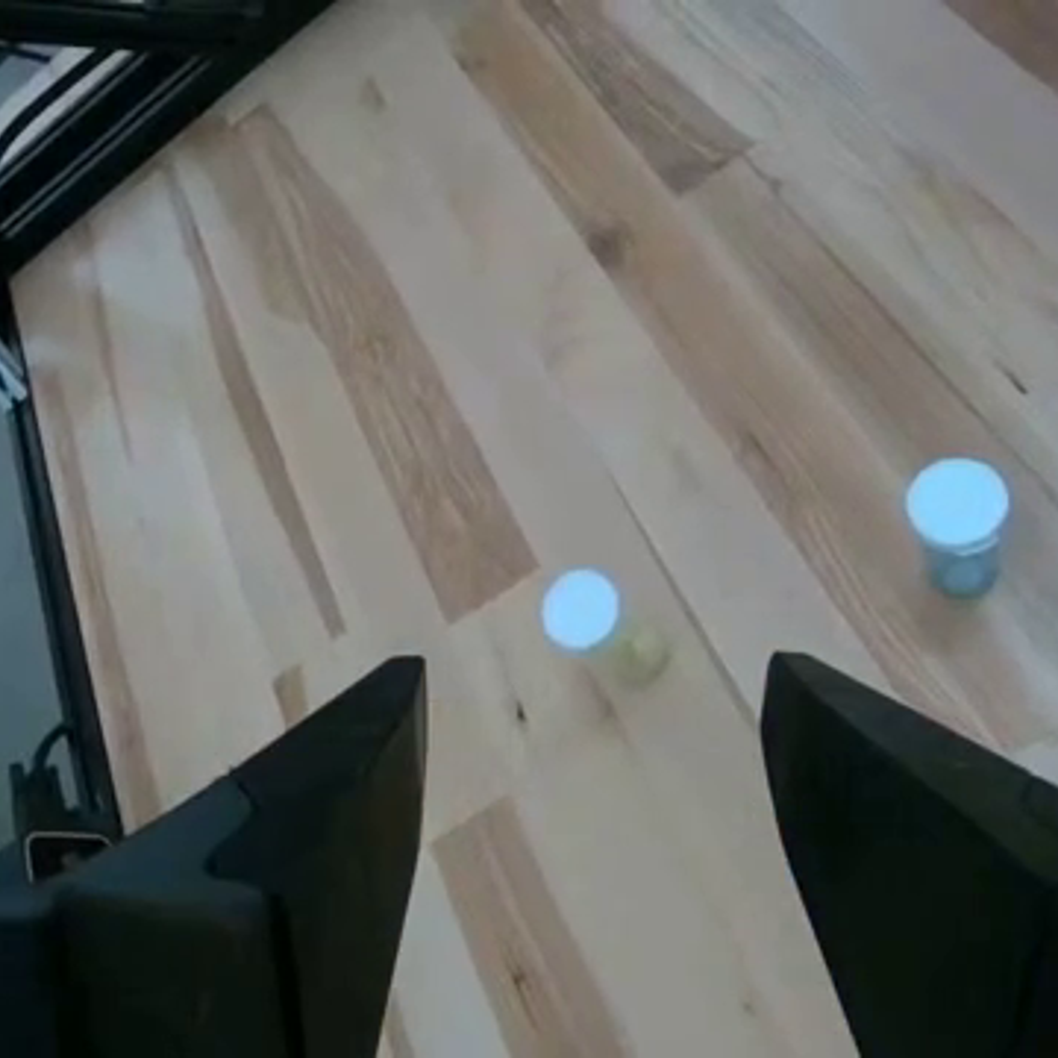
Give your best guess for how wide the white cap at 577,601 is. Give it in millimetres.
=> 26 mm
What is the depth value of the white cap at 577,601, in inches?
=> 12.2 in
